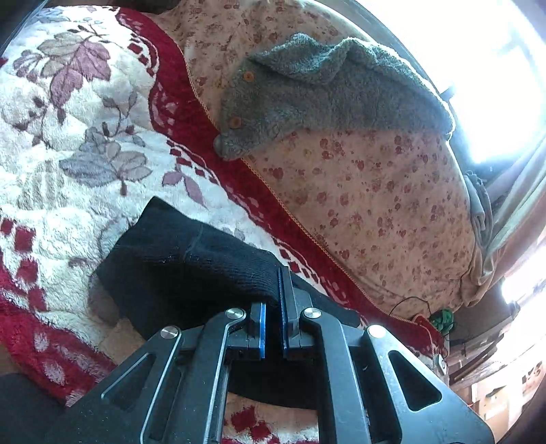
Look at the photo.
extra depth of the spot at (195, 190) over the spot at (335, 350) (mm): 241
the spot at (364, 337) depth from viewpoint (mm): 67
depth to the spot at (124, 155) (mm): 237
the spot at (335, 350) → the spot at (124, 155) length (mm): 324
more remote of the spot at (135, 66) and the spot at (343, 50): spot at (343, 50)
